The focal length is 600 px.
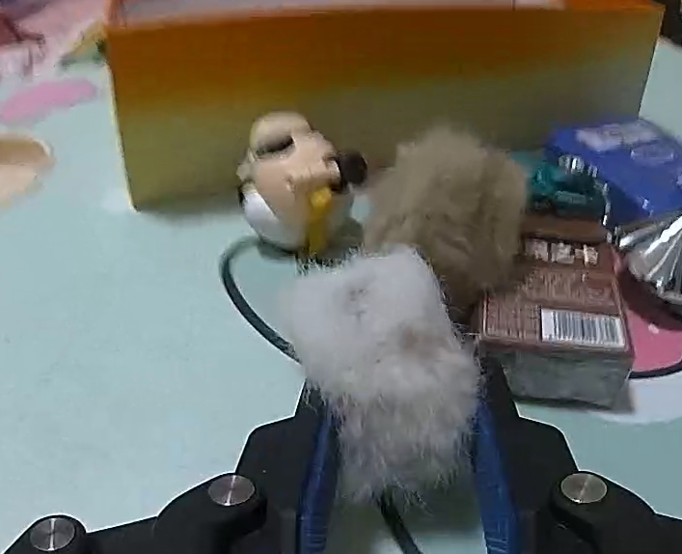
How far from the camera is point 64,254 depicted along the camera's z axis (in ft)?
0.618

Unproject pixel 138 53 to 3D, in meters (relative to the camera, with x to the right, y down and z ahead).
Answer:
(-0.066, -0.069, 0.172)

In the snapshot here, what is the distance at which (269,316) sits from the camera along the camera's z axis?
0.554 ft

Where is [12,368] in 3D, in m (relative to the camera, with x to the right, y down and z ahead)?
(-0.093, 0.027, 0.149)

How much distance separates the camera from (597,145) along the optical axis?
0.214 meters

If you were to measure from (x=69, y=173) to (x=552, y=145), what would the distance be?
19.6 cm

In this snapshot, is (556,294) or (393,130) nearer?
(556,294)

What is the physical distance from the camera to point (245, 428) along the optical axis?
0.139m

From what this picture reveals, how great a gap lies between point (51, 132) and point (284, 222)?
15.5cm

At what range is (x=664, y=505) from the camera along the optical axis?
4.68 inches

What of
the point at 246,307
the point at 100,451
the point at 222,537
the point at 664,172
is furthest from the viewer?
the point at 664,172

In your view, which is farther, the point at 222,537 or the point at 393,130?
the point at 393,130

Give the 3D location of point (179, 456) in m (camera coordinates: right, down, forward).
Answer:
(-0.038, 0.042, 0.132)

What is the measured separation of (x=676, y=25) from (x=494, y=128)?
1032mm

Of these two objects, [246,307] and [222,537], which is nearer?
[222,537]

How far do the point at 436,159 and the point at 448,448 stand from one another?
0.072 meters

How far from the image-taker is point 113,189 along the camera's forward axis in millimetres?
219

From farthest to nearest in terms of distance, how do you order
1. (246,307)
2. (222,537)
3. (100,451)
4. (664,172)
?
(664,172)
(246,307)
(100,451)
(222,537)

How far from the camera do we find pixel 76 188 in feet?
0.721

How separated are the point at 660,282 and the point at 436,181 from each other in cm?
8.2

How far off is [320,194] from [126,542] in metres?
0.120

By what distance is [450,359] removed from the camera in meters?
0.104

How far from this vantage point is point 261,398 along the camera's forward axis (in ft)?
0.480
